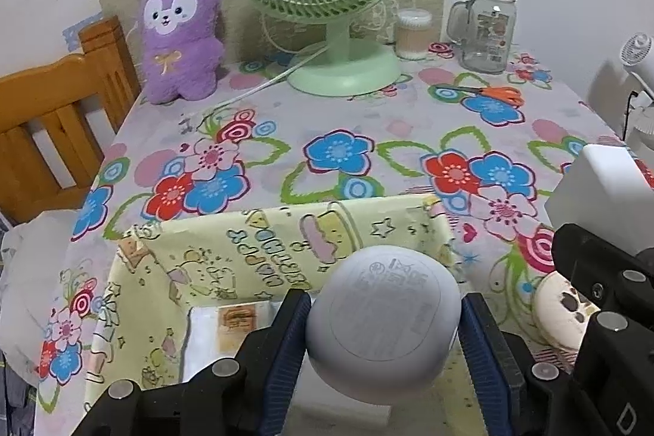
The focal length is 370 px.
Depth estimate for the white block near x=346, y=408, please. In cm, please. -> 18.0
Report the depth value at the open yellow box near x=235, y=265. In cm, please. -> 21.4
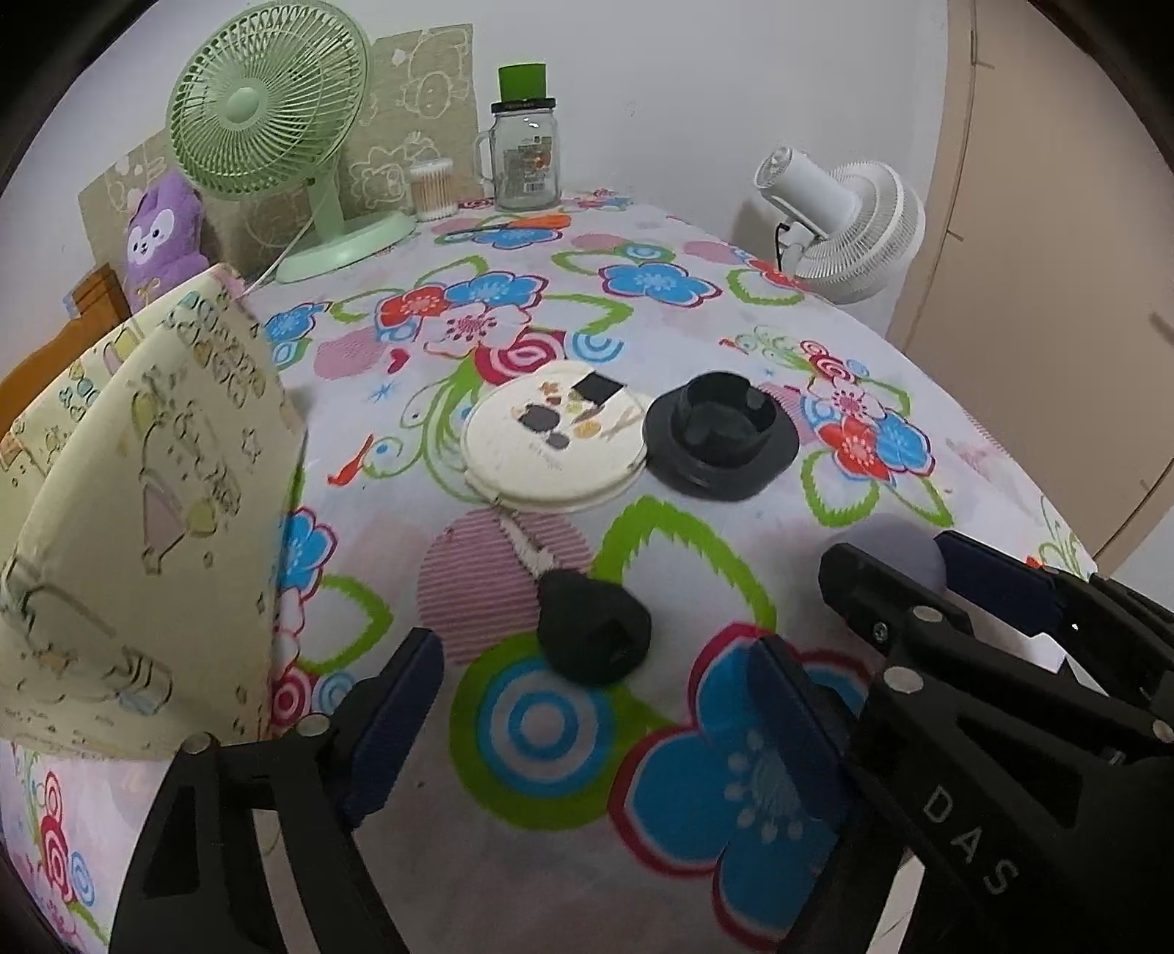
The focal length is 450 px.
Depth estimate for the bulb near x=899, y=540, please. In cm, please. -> 12.3
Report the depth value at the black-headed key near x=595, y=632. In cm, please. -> 12.2
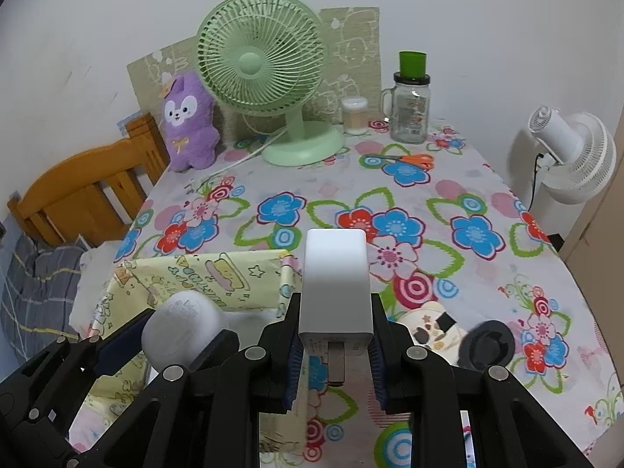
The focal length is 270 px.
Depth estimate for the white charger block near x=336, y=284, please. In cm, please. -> 9.8
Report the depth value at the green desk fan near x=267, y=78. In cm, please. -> 33.6
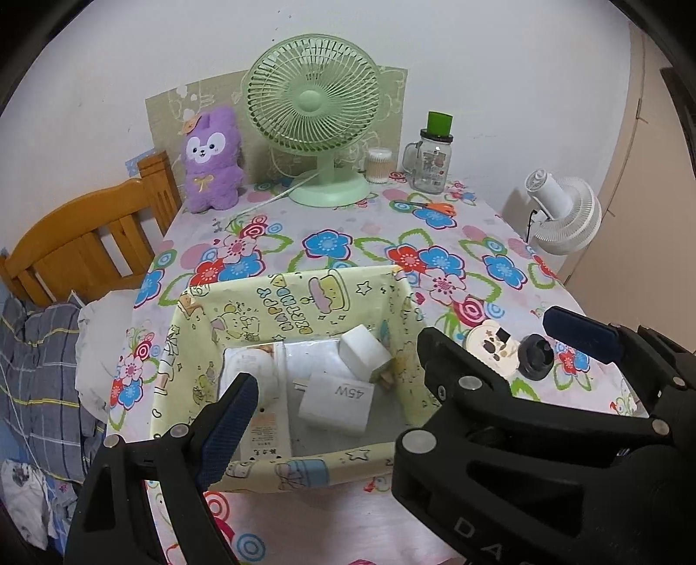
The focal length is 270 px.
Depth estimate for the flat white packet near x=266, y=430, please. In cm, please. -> 19.4
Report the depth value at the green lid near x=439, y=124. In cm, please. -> 43.1
